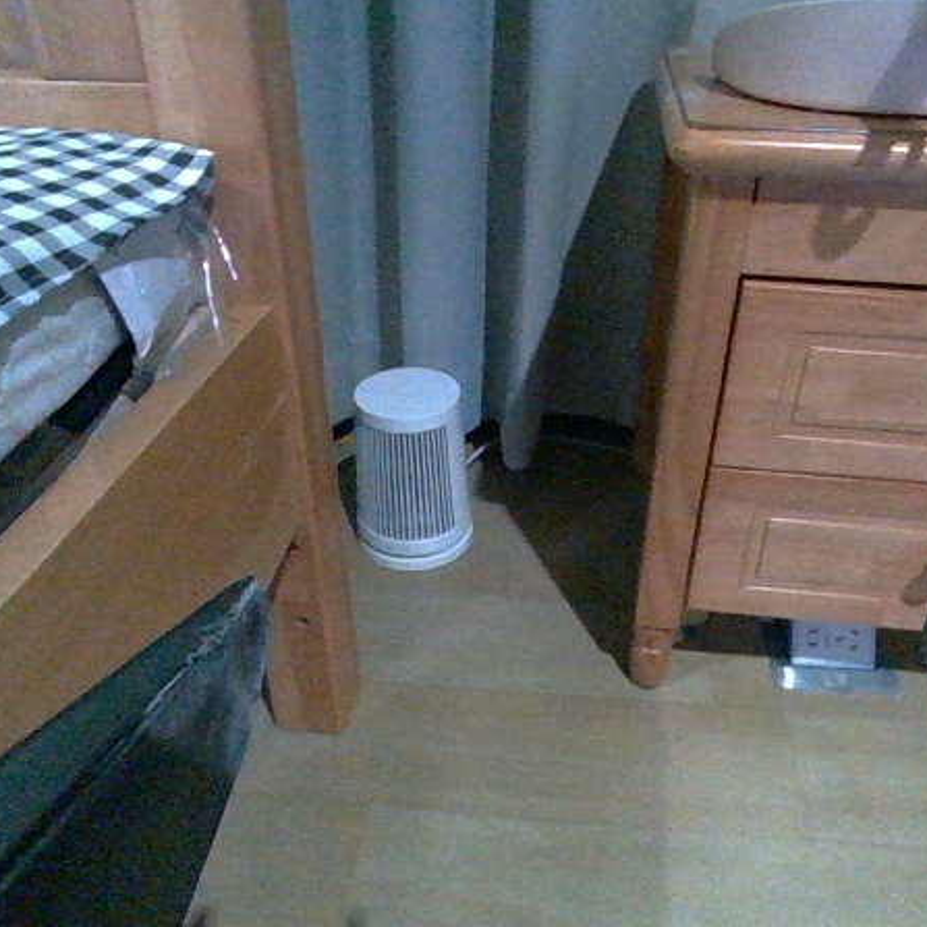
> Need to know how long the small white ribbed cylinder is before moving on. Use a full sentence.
At full length, the small white ribbed cylinder measures close to 0.219 m.
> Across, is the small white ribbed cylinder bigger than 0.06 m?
yep
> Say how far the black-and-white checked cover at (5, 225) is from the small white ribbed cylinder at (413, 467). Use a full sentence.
Measured in 3D, the distance from the black-and-white checked cover to the small white ribbed cylinder is 0.563 m.
